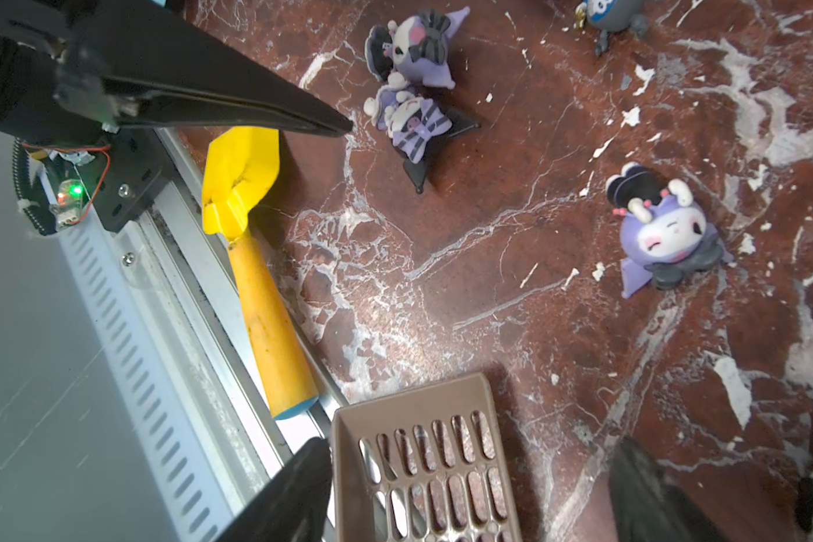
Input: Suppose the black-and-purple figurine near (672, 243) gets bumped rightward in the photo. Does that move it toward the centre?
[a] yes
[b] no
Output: b
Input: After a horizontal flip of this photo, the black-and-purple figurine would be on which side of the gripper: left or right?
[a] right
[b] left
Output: b
